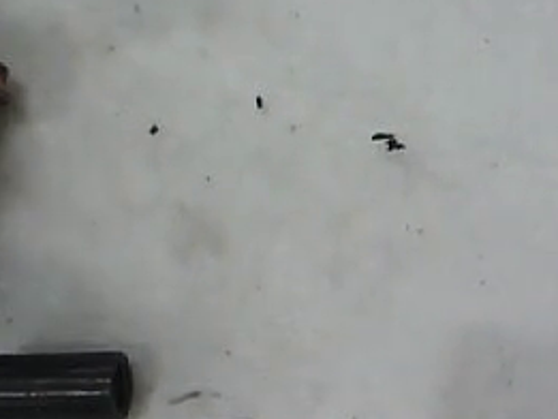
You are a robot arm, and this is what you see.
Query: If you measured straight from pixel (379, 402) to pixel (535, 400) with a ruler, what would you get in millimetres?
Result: roughly 39 mm
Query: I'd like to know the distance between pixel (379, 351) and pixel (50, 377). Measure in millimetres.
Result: roughly 81 mm
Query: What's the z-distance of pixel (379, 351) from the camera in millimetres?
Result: roughly 263 mm
